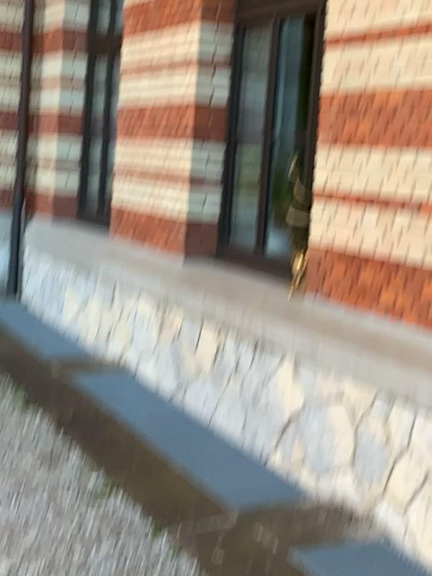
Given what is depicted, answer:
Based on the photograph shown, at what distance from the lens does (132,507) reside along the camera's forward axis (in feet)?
15.2

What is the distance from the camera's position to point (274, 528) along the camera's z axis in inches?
175

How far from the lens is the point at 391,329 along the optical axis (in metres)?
4.78

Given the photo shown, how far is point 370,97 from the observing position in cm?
493

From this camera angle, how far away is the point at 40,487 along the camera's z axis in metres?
4.79

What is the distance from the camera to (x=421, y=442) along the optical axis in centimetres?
449

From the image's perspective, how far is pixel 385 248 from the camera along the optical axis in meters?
4.84

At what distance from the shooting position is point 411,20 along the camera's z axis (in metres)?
4.67
